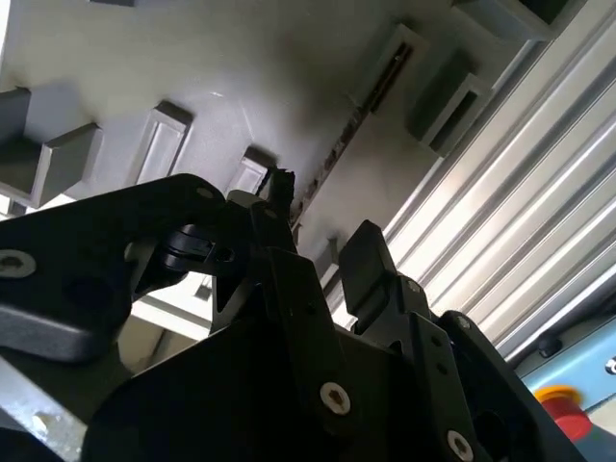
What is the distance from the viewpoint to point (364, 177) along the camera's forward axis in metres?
0.203

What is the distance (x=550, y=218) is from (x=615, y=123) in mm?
59

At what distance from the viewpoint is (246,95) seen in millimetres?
182

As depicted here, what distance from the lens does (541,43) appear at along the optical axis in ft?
0.590

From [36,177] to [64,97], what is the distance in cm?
4.6

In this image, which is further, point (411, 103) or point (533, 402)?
point (411, 103)

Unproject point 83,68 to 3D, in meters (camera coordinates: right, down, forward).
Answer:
(-0.105, -0.076, 0.176)

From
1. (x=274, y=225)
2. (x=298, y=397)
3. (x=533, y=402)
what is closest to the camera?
(x=298, y=397)

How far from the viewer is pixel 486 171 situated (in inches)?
8.28

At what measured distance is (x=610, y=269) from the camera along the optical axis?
0.242m

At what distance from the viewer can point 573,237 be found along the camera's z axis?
231 mm

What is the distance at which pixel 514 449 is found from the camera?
8.0 cm

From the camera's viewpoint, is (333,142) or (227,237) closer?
(227,237)

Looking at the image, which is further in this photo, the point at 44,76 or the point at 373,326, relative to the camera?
the point at 44,76

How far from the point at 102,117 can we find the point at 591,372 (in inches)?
12.74

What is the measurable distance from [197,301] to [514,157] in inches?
8.29

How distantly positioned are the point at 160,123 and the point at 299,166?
7.1cm

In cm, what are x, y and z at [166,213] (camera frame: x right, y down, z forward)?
(-3.6, -0.4, 9.6)

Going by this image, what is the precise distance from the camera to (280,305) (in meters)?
0.077

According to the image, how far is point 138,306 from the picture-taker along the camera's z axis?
254 millimetres

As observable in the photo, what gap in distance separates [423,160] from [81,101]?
0.173 meters

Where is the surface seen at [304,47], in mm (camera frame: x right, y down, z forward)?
(-1, -83, 173)

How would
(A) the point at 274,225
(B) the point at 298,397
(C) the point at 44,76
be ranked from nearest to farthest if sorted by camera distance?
(B) the point at 298,397, (A) the point at 274,225, (C) the point at 44,76
